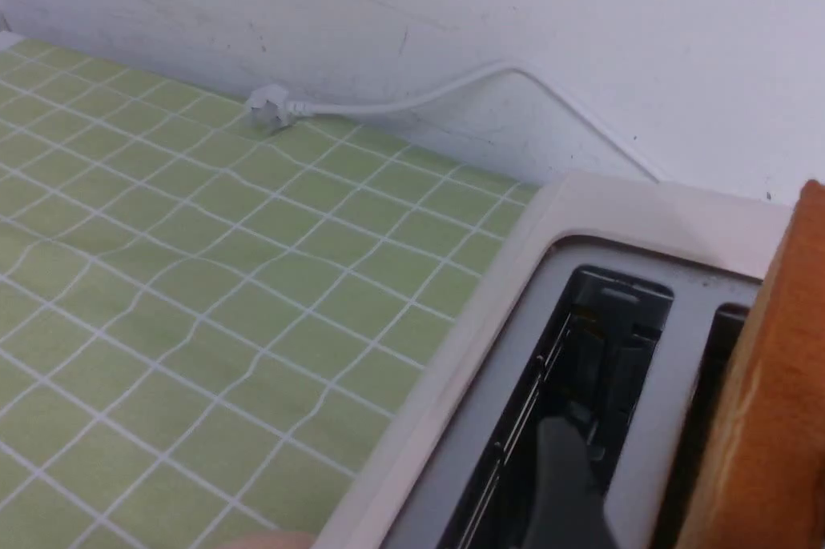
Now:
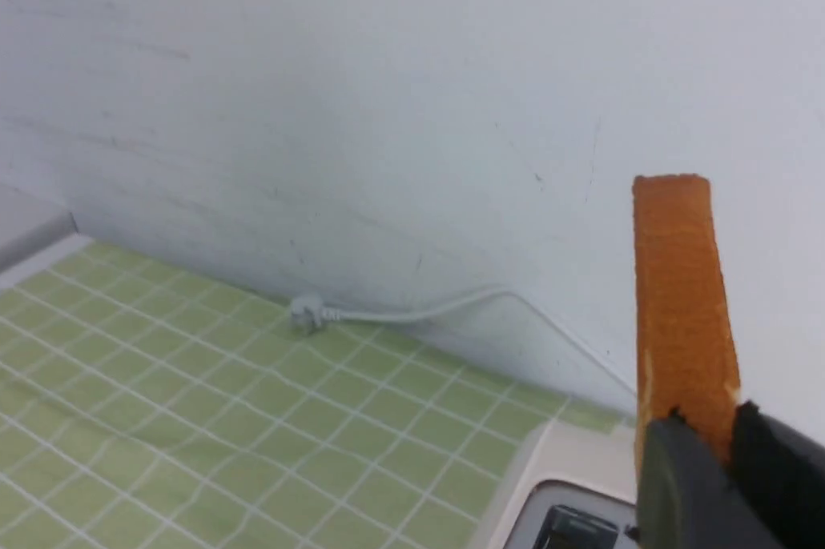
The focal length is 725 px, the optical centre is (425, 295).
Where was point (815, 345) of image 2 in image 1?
out of view
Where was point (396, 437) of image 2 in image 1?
[377, 241]
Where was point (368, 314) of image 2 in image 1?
[343, 109]
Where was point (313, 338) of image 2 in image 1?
[278, 138]
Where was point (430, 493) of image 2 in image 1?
[415, 300]
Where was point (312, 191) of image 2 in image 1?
out of view
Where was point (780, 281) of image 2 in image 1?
out of view
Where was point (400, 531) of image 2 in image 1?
[378, 341]
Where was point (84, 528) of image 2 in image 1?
[0, 341]
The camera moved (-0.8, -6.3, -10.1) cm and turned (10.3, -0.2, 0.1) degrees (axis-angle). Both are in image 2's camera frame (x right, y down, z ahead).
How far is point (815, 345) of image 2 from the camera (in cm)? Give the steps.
Same point in image 1: out of view, so can't triangulate
Depth ≈ 50.4 cm
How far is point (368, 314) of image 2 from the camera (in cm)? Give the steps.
Same point in image 1: (343, 109)
Lens distortion: small
Corrected for the turn = (343, 109) rotated by (-10.3, 0.2, -0.1) degrees = (348, 243)
Parallax in y = 243 - 314 = -71 px
Pixels from centre = 243 - 295 = -52 px
Depth = (focal length * move down - pixels from centre * move ahead) / parallax = (725 * (-6.3) - (-52) * (-10.1)) / (-71) = (-4567.5 - 525.2) / (-71) = -5092.7 / (-71) = 71.7 cm
